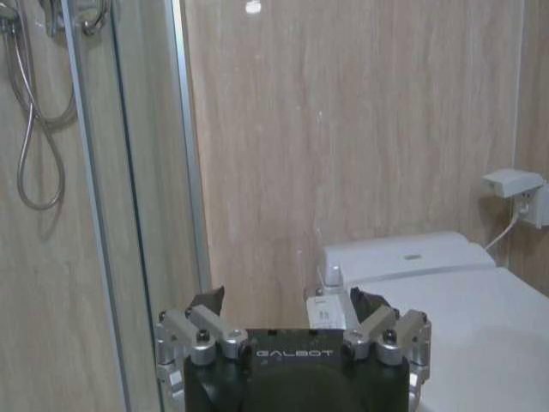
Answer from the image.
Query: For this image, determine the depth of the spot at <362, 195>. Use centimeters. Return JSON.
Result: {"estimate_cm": 93.8}
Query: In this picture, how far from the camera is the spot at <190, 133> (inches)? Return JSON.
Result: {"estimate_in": 34.9}
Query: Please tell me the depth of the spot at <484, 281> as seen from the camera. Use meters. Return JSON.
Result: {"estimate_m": 0.643}
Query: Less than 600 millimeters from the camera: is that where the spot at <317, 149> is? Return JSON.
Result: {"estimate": false}
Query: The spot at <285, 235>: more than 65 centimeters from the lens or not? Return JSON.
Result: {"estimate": true}
